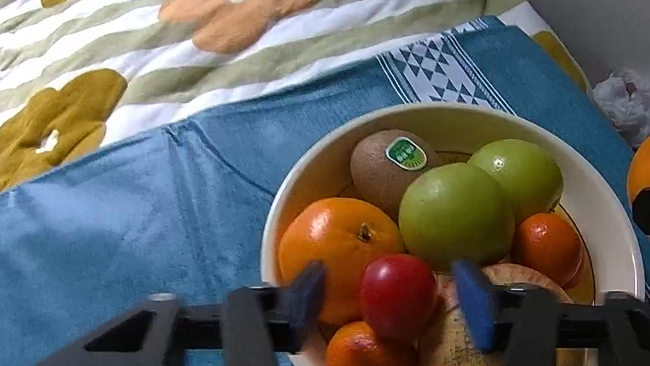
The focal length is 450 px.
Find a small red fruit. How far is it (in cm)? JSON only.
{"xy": [399, 286], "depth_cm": 16.4}
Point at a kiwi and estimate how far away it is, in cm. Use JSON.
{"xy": [383, 181], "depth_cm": 23.2}
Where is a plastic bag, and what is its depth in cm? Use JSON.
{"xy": [628, 98], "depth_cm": 76.3}
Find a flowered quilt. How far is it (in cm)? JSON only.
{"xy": [137, 30], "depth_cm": 64.9}
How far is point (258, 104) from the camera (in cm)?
31.4
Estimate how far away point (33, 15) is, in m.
0.703
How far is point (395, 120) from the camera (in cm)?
26.9
